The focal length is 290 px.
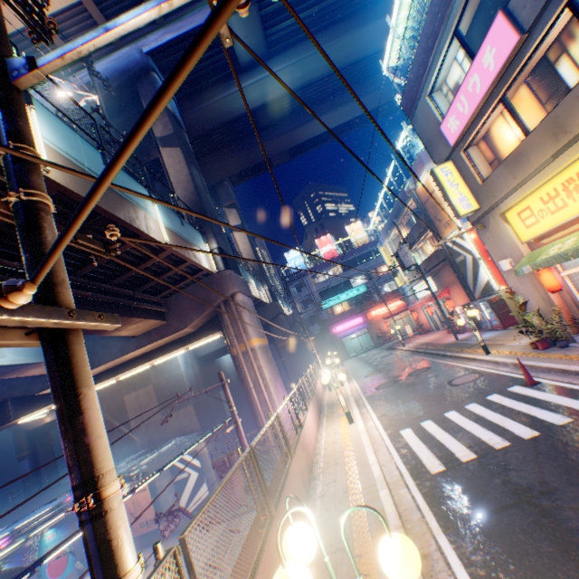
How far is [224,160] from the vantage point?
98.4 ft

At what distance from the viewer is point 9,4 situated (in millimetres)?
3076

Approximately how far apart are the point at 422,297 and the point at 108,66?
1313 inches

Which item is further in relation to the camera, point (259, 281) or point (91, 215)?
point (259, 281)

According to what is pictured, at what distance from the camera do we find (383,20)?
73.8 feet

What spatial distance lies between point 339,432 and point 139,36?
24646mm

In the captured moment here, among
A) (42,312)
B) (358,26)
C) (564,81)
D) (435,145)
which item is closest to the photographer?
(42,312)

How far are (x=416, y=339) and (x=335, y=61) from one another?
27055 mm

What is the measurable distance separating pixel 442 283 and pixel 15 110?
1098 inches

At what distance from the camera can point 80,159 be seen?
816 cm

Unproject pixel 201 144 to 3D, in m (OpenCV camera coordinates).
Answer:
(-8.78, -14.45, 28.81)

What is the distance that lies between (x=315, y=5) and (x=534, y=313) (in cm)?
2519

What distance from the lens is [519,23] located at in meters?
7.69

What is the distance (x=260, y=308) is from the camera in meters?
29.7

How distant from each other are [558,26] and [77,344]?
12.1m

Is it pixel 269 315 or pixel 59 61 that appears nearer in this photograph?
pixel 59 61

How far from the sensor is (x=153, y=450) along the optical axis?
25.2 meters

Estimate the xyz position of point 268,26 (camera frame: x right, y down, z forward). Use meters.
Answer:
(-1.57, -19.40, 21.38)

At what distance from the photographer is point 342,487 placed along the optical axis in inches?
285

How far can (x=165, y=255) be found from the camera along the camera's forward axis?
12.2 meters

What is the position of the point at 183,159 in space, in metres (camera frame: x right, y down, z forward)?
(-6.75, -8.25, 18.39)

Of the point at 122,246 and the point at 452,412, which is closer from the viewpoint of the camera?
the point at 452,412

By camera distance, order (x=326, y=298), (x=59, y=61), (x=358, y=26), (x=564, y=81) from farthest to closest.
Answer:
(x=326, y=298)
(x=358, y=26)
(x=564, y=81)
(x=59, y=61)
